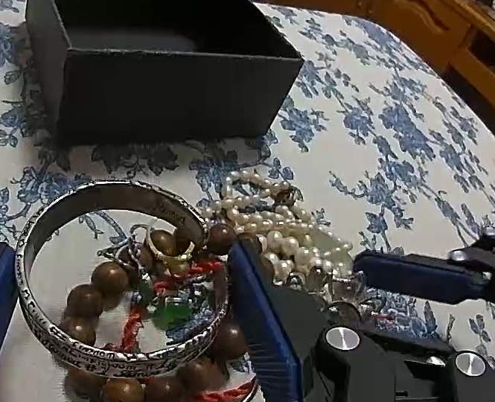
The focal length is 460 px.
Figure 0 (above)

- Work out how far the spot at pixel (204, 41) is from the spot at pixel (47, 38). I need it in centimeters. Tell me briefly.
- Just about 13.6 cm.
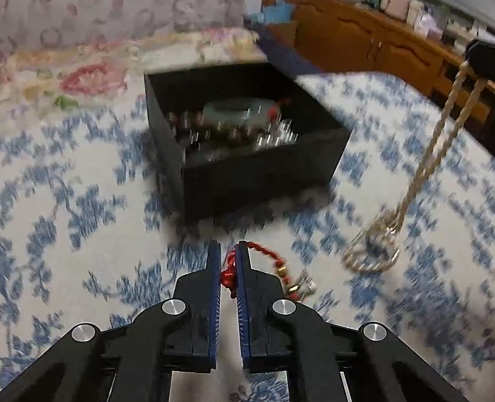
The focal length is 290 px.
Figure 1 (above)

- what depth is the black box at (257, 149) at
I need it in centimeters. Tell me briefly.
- Somewhere near 17.0 cm.
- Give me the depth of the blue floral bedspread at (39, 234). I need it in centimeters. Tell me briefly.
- Roughly 17.1 cm.
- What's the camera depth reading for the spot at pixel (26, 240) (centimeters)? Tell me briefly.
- Maybe 16.6 cm.
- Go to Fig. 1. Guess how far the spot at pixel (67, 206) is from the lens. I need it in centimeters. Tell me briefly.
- Roughly 19.2 cm.
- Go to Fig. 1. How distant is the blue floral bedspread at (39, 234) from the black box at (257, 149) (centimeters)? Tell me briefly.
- roughly 16.6 cm
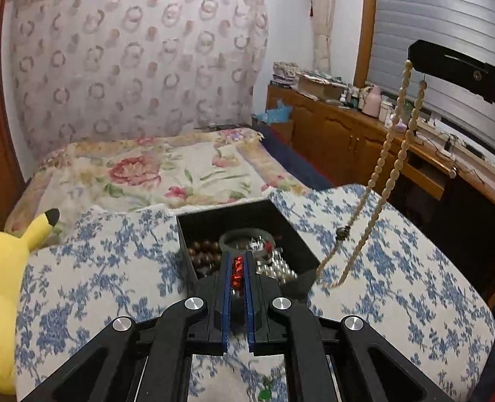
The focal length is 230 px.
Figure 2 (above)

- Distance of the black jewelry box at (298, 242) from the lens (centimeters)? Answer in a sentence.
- I'd say 26.6 cm.
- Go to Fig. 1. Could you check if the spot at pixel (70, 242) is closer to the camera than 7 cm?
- nope
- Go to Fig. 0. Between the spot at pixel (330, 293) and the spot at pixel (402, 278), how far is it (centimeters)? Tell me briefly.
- Around 3.3 cm.
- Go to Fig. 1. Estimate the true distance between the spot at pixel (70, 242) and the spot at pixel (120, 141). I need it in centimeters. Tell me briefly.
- Looks like 11.0 cm.
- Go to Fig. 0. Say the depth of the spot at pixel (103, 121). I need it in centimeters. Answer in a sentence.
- That's 20.4 cm.
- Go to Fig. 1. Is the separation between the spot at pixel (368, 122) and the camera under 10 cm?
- nope
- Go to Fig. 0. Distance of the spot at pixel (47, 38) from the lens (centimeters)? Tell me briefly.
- Maybe 19.6 cm.
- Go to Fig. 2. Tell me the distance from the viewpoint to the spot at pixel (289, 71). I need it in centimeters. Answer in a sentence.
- The depth is 193.3 cm.
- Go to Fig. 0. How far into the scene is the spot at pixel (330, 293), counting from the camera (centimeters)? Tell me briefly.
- 18.5 cm.
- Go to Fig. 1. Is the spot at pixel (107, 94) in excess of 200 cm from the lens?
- nope
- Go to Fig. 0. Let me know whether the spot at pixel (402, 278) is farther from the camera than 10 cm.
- yep
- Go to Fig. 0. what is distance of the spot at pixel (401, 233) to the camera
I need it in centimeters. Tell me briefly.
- Around 27.0 cm.
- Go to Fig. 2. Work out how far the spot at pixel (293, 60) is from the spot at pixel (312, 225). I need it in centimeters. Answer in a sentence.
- I get 230.9 cm.
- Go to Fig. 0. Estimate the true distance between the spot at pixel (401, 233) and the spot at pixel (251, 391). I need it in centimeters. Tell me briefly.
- Approximately 14.5 cm.
